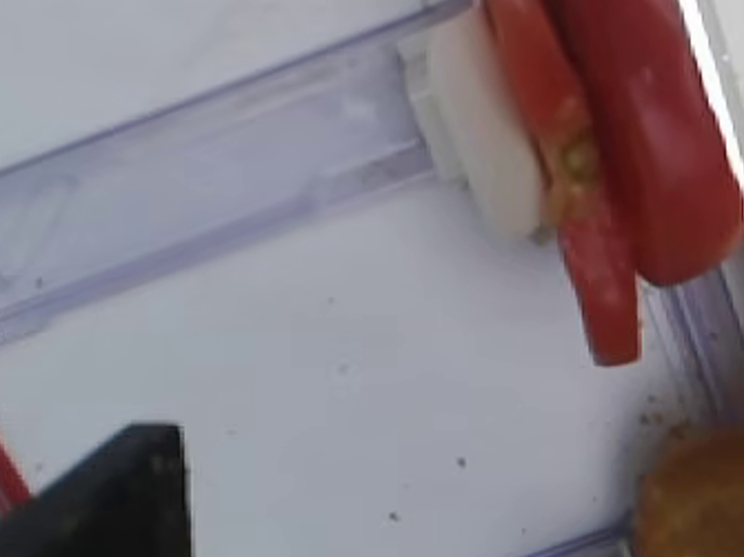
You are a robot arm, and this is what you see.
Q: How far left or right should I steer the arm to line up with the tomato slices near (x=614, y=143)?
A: 2.2 cm right
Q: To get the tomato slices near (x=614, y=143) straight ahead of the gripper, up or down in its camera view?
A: up
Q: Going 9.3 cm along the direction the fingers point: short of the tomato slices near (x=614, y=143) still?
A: no
